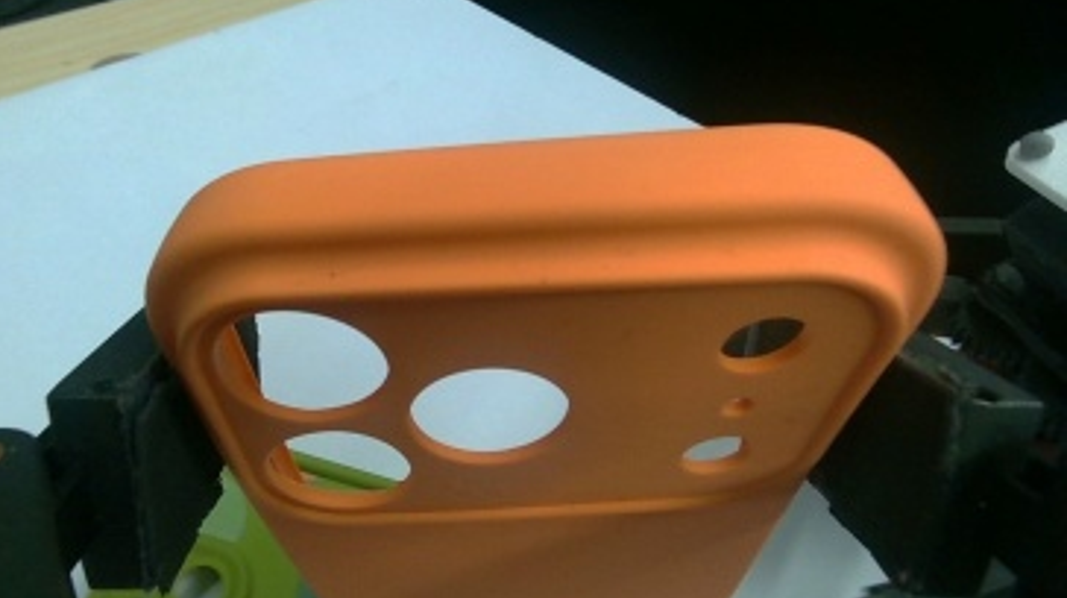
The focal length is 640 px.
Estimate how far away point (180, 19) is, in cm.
43.6
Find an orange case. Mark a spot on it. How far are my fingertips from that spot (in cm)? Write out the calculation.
Where the fingertips would meet: at (499, 303), depth ≈ 11.4 cm
Orange case: at (573, 259), depth ≈ 5.5 cm
Forward = object depth - fingertip depth = 5.5 - 11.4 = -5.9 cm
Right of the fingertips ≈ 0.1 cm
Down from the fingertips ≈ -0.8 cm
Straight-line distance = √(forward² + right² + down²) = √((-5.9)² + 0.1² + (-0.8)²) = 6.0 cm
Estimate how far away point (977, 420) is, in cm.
6.2
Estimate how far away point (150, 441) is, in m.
0.07
